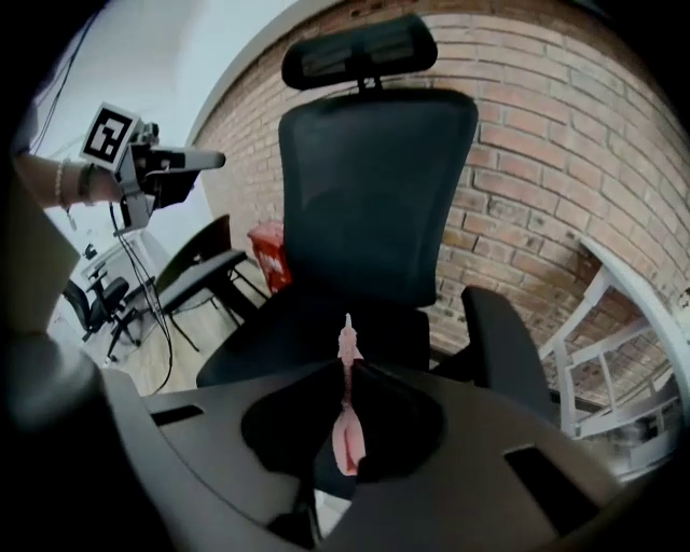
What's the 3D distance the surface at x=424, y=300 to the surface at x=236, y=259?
The vector from the surface at x=424, y=300 to the surface at x=236, y=259 has a length of 51.0 cm.
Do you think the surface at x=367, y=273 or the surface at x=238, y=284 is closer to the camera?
In the depth comparison of the surface at x=367, y=273 and the surface at x=238, y=284, the closer one is the surface at x=367, y=273.
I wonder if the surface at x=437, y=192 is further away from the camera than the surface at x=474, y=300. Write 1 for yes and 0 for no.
1
